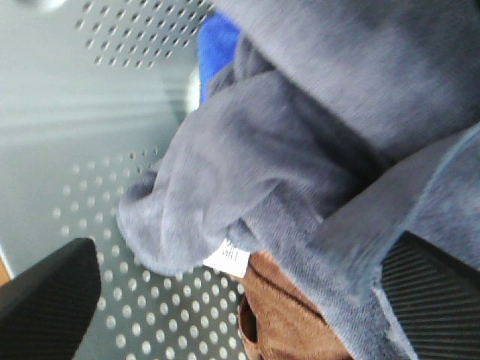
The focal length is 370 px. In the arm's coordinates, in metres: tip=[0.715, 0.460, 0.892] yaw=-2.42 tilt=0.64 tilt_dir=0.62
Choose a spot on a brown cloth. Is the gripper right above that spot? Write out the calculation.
Brown cloth: at (284, 322)
Going straight down, the gripper lands at: (313, 204)
Offset right in the picture ≈ -0.020 m
Offset up in the picture ≈ -0.088 m
Picture right, in the arm's axes = (cos(yaw), sin(yaw)) = (cos(-2.42), sin(-2.42)) = (-0.751, -0.661)
Picture up, in the arm's axes = (-sin(yaw), cos(yaw)) = (0.661, -0.751)
Move = offset right · picture right + offset up · picture up = -0.020 · (-0.751, -0.661) + (-0.088) · (0.661, -0.751) = (-0.043, 0.079) m
Goal = tip + move = (0.715, 0.460) + (-0.043, 0.079) = (0.672, 0.539) m
Length of the move = √((-0.043)² + 0.079²) = 0.090 m
Lined up (within 0.02 m)? 0.090 ≥ 0.02, so no
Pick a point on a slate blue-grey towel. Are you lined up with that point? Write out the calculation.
Slate blue-grey towel: at (300, 150)
Going straight down, the gripper lands at: (313, 204)
Offset right in the picture ≈ -0.007 m
Offset up in the picture ≈ 0.025 m
Picture right, in the arm's axes = (cos(yaw), sin(yaw)) = (cos(-2.42), sin(-2.42)) = (-0.751, -0.661)
Picture up, in the arm's axes = (-sin(yaw), cos(yaw)) = (0.661, -0.751)
Move = offset right · picture right + offset up · picture up = -0.007 · (-0.751, -0.661) + 0.025 · (0.661, -0.751) = (0.022, -0.014) m
Goal = tip + move = (0.715, 0.460) + (0.022, -0.014) = (0.737, 0.446) m
Length of the move = √(0.022² + (-0.014)²) = 0.026 m
Lined up (within 0.02 m)? 0.026 ≥ 0.02, so no
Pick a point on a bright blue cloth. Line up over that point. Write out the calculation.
Bright blue cloth: at (216, 45)
Going straight down, the gripper lands at: (313, 204)
Offset right in the picture ≈ -0.095 m
Offset up in the picture ≈ 0.068 m
Picture right, in the arm's axes = (cos(yaw), sin(yaw)) = (cos(-2.42), sin(-2.42)) = (-0.751, -0.661)
Picture up, in the arm's axes = (-sin(yaw), cos(yaw)) = (0.661, -0.751)
Move = offset right · picture right + offset up · picture up = -0.095 · (-0.751, -0.661) + 0.068 · (0.661, -0.751) = (0.116, 0.012) m
Goal = tip + move = (0.715, 0.460) + (0.116, 0.012) = (0.831, 0.472) m
Length of the move = √(0.116² + 0.012²) = 0.117 m
Lined up before moving (within 0.02 m)? 0.117 ≥ 0.02, so no
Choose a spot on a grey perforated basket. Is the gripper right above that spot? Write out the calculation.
Grey perforated basket: at (90, 112)
Going straight down, the gripper lands at: (313, 204)
Offset right in the picture ≈ -0.159 m
Offset up in the picture ≈ 0.023 m
Picture right, in the arm's axes = (cos(yaw), sin(yaw)) = (cos(-2.42), sin(-2.42)) = (-0.751, -0.661)
Picture up, in the arm's axes = (-sin(yaw), cos(yaw)) = (0.661, -0.751)
Move = offset right · picture right + offset up · picture up = -0.159 · (-0.751, -0.661) + 0.023 · (0.661, -0.751) = (0.135, 0.088) m
Goal = tip + move = (0.715, 0.460) + (0.135, 0.088) = (0.850, 0.548) m
Length of the move = √(0.135² + 0.088²) = 0.161 m
Lined up (within 0.02 m)? 0.161 ≥ 0.02, so no
